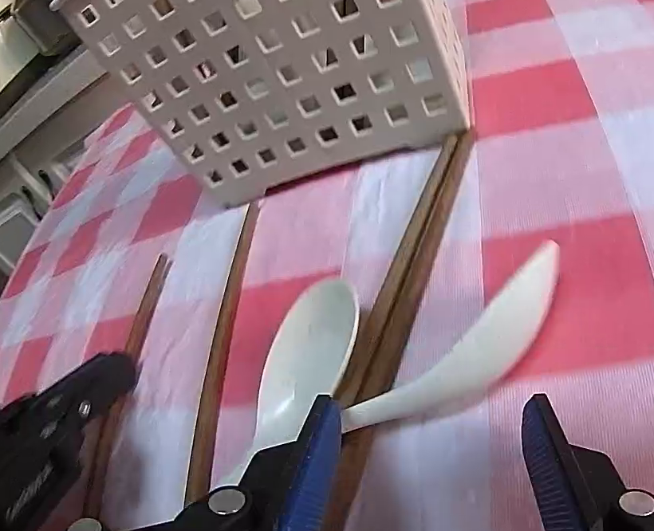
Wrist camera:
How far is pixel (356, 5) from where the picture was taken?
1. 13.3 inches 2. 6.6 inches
2.
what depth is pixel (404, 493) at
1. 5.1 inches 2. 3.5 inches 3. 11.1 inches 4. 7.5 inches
1.
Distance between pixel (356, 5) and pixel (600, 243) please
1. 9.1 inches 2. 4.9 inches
2.
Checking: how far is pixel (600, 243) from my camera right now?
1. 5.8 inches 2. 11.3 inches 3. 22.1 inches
1.
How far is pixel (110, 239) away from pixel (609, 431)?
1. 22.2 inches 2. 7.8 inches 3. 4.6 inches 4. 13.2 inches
4.
